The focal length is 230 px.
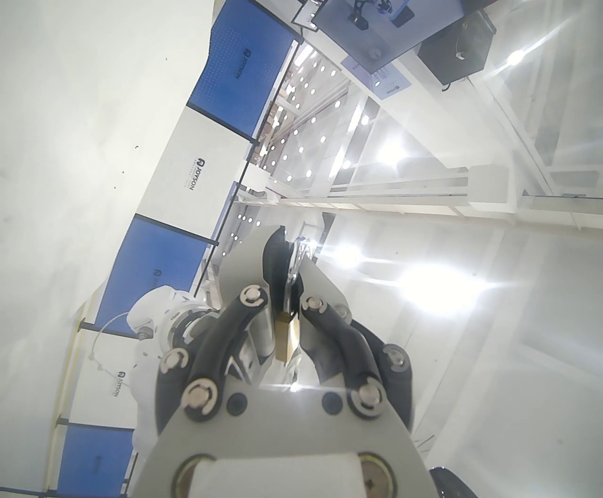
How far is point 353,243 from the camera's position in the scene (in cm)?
654.5

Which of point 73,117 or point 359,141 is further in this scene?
point 359,141

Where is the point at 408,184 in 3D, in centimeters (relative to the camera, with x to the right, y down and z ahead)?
(275.6, -153.1, 531.8)

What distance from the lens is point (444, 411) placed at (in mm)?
3902

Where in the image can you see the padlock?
(285, 336)

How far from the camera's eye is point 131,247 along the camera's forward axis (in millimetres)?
2657

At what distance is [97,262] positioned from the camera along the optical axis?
40.5 cm

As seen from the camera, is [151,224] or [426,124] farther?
[426,124]

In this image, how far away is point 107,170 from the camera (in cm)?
27.4

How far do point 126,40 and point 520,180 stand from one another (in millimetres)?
5362

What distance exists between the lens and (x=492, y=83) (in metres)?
2.900

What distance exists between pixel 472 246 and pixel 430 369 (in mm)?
2601

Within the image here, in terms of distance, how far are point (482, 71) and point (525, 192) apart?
2280 millimetres

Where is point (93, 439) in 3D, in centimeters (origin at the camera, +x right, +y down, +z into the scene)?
(-277.0, 265.6, 280.6)

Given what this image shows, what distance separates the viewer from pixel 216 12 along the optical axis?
240.7 centimetres

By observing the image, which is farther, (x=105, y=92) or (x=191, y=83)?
(x=191, y=83)

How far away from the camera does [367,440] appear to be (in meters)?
0.070

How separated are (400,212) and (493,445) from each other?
185.87 inches
